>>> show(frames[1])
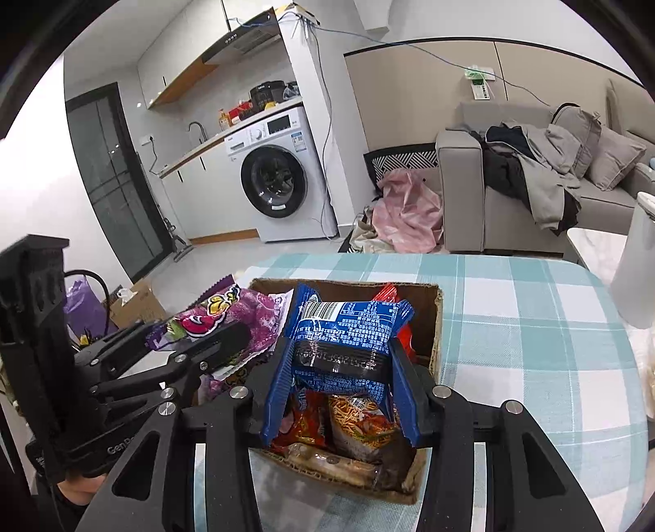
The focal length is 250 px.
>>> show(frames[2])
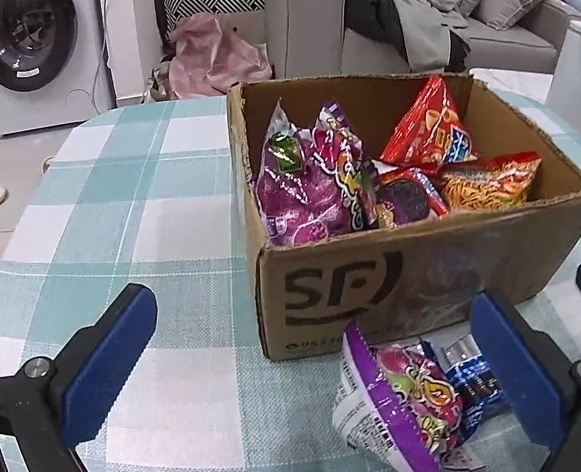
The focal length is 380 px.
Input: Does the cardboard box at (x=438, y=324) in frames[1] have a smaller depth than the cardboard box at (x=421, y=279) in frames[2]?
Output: yes
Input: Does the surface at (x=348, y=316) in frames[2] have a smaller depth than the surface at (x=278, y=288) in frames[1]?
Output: yes
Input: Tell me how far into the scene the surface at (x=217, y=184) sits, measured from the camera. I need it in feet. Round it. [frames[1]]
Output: 7
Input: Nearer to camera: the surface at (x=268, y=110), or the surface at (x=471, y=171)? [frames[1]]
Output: surface at (x=471, y=171)
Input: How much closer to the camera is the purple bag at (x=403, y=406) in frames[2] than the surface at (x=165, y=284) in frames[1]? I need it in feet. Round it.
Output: 7
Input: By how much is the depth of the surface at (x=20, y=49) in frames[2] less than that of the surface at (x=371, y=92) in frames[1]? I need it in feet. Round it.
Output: 1
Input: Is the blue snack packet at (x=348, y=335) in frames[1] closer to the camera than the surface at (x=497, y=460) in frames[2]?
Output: yes
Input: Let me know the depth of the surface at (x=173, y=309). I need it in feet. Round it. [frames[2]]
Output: 1
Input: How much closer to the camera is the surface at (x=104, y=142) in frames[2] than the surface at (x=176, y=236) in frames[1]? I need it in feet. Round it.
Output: 7
